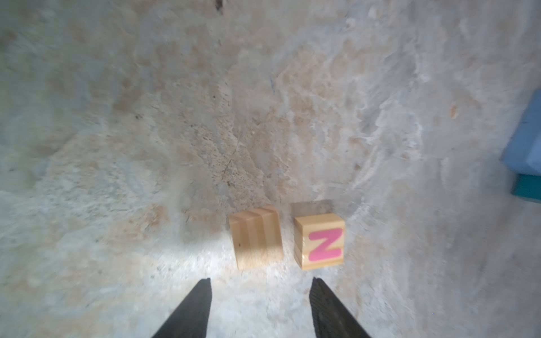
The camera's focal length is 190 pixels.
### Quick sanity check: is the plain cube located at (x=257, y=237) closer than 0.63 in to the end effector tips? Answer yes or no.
no

